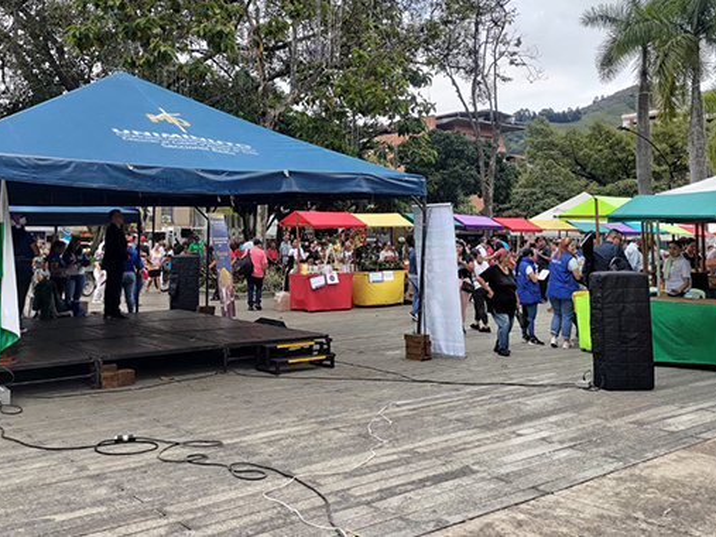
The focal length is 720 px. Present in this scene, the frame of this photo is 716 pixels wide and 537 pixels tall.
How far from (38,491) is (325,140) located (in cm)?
1444

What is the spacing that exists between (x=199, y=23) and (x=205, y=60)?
1.89 metres

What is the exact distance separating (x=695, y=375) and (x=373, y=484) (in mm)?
5766

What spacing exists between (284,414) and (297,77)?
12808 mm

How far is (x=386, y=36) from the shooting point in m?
18.1

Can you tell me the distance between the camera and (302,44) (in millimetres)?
18654

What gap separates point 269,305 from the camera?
60.8 feet

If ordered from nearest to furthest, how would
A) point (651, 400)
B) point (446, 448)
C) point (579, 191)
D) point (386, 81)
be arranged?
1. point (446, 448)
2. point (651, 400)
3. point (386, 81)
4. point (579, 191)

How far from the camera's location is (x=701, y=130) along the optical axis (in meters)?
25.7

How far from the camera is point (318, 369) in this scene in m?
9.35

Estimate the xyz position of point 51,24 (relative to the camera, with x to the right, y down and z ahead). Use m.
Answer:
(-8.10, -6.44, 18.78)

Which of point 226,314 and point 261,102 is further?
point 261,102

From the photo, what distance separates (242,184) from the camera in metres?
8.41

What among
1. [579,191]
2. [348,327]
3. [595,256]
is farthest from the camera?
[579,191]

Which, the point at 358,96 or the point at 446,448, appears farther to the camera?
the point at 358,96

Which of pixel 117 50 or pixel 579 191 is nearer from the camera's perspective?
pixel 117 50

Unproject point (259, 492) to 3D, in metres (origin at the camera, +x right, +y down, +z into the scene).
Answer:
(-0.63, 1.42, 4.56)

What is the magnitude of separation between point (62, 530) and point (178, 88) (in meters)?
16.9

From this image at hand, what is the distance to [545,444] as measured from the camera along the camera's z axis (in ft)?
18.9

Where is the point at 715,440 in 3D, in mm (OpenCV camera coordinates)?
(2897, 1392, 5918)

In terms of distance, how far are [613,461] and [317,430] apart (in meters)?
2.38

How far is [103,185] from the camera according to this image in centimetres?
739

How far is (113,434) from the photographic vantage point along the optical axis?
19.7 feet
